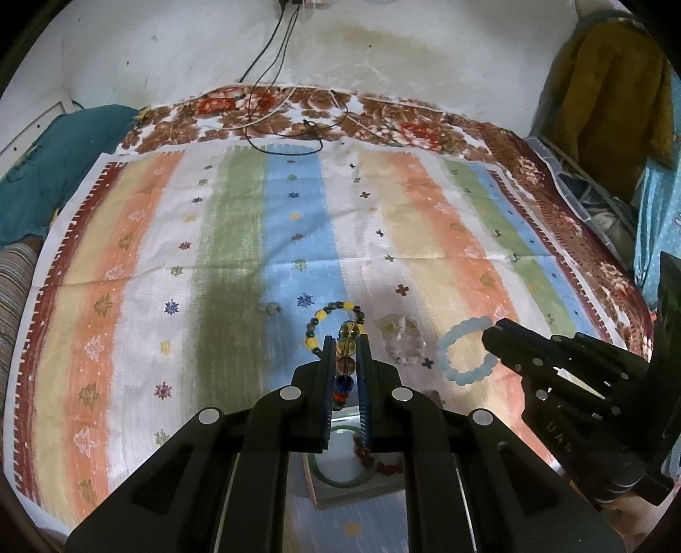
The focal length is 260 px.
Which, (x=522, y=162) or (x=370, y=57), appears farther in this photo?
(x=522, y=162)

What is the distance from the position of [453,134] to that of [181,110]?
95.4 cm

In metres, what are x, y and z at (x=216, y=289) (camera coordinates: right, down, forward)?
(-0.177, 0.012, 0.328)

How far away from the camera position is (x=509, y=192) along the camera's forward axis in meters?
0.728

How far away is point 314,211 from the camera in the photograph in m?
0.456

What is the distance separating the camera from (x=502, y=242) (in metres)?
0.526

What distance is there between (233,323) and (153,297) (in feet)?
0.431

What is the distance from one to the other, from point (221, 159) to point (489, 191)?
733 millimetres

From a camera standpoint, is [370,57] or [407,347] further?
[370,57]

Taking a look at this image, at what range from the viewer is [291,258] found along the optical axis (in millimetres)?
383

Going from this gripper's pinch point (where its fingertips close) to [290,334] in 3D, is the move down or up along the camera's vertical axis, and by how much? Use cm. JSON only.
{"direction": "down", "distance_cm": 3.2}

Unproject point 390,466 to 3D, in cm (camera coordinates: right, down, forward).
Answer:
(5.0, 20.5, 23.2)

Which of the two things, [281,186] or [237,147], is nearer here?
[281,186]

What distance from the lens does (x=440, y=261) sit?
0.436 m

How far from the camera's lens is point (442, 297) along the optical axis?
0.388m

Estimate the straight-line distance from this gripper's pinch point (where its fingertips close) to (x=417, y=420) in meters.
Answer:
0.070

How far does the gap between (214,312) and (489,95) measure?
1256 mm

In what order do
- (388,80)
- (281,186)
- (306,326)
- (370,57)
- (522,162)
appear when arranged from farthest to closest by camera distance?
(522,162) → (388,80) → (370,57) → (281,186) → (306,326)

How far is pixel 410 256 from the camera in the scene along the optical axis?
42.5 cm

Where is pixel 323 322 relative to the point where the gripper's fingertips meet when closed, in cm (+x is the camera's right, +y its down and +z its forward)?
(-2.8, 1.9, 20.2)

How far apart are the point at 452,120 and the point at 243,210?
90.9cm

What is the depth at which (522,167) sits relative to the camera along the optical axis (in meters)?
0.828

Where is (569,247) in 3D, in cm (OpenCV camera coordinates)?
(72.6, -10.6, 61.3)

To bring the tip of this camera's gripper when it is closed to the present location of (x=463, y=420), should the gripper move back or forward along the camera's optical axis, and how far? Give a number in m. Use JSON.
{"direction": "back", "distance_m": 0.065}

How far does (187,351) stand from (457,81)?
119.4 centimetres

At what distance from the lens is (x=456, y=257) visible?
1.482ft

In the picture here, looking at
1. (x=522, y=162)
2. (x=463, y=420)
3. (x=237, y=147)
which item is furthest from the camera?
(x=522, y=162)
